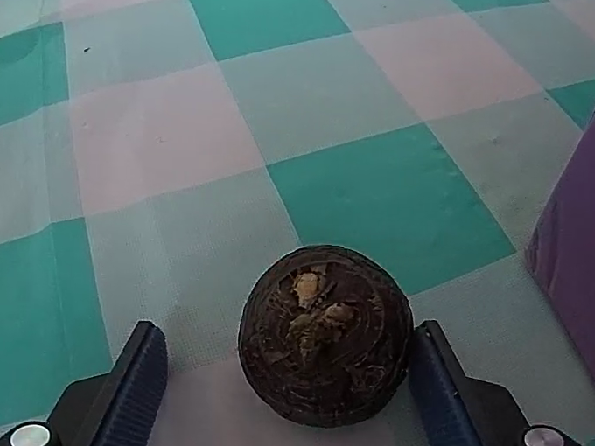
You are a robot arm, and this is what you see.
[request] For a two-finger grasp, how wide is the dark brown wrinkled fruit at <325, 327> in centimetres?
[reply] 3.5 centimeters
